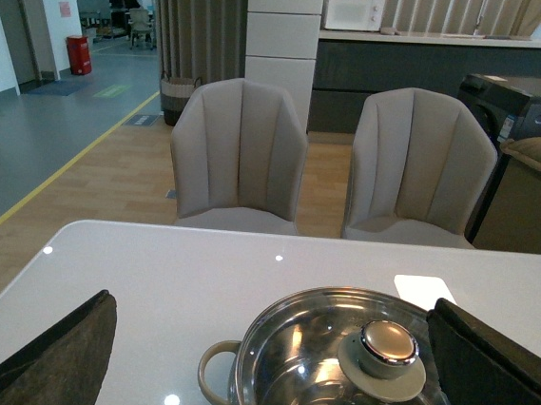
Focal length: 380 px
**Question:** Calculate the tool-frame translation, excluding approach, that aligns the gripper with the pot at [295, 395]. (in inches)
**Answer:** The alignment correction needed for the pot at [295, 395] in the tool frame is 2 inches to the right and 12 inches down.

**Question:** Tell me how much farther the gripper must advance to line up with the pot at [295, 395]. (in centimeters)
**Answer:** The remaining forward travel before the fingers are even with the pot at [295, 395] is 19 centimeters.

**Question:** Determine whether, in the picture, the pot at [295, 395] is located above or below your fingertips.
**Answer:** In the picture, the pot at [295, 395] is below the fingertips.

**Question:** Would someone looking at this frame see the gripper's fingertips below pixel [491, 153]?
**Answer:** Yes.

